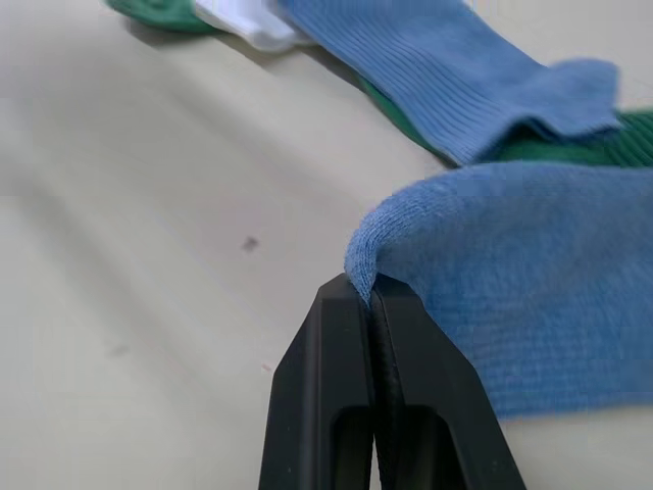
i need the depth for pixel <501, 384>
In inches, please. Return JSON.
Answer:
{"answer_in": 4.3}
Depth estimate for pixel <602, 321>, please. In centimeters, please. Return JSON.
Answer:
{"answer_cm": 11.9}
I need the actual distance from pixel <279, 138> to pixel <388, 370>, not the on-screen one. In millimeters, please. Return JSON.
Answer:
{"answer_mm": 146}
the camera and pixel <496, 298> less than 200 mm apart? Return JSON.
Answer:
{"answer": true}
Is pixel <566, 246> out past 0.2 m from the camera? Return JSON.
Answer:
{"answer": false}
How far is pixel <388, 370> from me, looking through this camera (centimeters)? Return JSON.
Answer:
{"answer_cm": 6.5}
